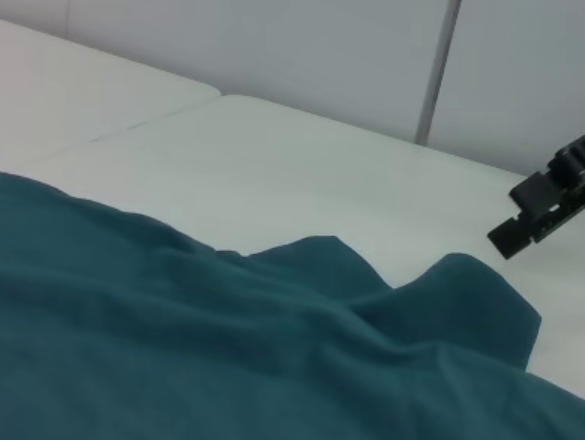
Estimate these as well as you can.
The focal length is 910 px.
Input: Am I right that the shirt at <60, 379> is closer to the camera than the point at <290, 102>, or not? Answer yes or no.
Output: yes
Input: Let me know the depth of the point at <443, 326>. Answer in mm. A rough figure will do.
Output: It's 453 millimetres away.
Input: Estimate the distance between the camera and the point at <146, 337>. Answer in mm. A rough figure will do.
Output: Maybe 417 millimetres.
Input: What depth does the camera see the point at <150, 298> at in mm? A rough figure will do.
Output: It's about 443 millimetres away.
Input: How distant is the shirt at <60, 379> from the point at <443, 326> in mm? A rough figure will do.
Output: Around 185 millimetres.
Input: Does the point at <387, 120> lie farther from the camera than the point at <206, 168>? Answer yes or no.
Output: yes
